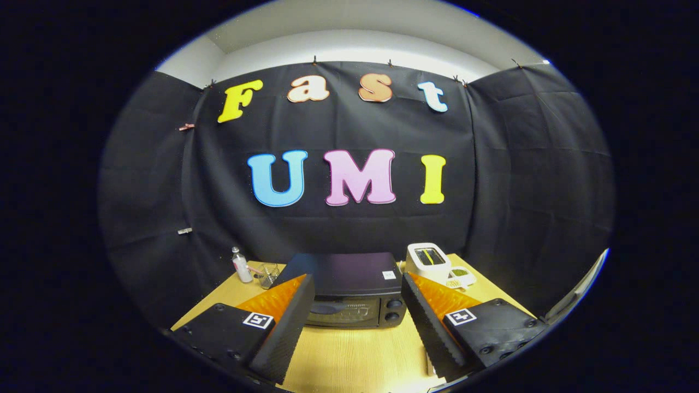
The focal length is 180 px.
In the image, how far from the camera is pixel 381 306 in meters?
0.370

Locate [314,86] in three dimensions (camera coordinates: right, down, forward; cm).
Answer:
(-23.9, -78.8, 81.0)

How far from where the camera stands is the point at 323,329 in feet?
1.296

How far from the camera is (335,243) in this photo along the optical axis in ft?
3.145

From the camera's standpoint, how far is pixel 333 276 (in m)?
0.427

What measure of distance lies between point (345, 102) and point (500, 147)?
1079mm

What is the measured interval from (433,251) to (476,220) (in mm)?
639

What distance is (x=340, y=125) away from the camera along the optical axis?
0.870 m

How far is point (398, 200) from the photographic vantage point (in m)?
0.965

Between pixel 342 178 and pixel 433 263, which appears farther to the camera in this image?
pixel 342 178

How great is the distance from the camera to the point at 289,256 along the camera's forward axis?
0.932m

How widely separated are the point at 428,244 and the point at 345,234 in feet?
1.492

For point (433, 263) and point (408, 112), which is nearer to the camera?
point (433, 263)

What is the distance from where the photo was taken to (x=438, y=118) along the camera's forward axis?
923 millimetres

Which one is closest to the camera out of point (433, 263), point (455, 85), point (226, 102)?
point (433, 263)

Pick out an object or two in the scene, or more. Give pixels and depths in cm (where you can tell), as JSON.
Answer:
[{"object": "small bottle", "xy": [241, 266], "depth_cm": 60.0}, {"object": "toaster oven", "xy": [349, 292], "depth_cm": 36.1}, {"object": "small white dish", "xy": [462, 276], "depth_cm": 58.0}, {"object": "white toaster", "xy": [428, 261], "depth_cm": 54.3}, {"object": "worktop", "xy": [355, 354]}, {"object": "glass", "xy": [267, 275]}]

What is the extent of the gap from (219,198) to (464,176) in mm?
1522

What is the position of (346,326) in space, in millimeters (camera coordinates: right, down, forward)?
(-25, 401, 393)
